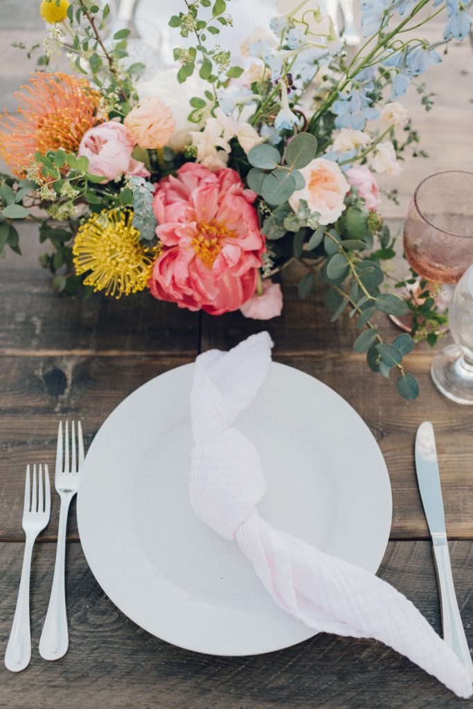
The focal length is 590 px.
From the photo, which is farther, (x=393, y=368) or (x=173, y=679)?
(x=393, y=368)

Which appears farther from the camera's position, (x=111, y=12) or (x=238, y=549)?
(x=111, y=12)

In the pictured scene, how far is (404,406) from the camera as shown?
77 cm

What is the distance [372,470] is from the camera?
2.16ft

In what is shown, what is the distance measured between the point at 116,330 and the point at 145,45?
56 centimetres

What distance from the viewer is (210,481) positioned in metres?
0.62

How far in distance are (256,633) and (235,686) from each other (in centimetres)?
7

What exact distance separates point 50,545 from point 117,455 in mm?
128

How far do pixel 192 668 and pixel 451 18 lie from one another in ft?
2.19

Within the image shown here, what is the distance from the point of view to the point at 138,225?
66 cm

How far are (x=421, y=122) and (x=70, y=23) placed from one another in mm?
629

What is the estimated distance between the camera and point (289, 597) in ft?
1.87

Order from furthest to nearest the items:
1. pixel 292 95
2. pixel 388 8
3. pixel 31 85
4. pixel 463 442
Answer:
1. pixel 31 85
2. pixel 463 442
3. pixel 292 95
4. pixel 388 8

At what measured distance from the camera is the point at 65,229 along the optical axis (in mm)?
841

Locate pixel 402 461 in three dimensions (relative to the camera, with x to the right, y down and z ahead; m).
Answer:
(0.21, 0.13, 0.73)

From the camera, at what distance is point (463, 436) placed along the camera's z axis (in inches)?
29.4

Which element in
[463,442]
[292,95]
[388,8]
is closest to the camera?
[388,8]

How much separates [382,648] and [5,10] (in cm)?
129

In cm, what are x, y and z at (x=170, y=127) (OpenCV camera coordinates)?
(-7, -24, 63)

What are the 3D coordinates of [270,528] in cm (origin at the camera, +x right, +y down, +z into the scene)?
(4, 18, 61)

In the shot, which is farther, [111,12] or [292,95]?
[111,12]

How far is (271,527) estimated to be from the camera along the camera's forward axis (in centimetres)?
61

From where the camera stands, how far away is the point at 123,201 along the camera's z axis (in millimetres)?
648
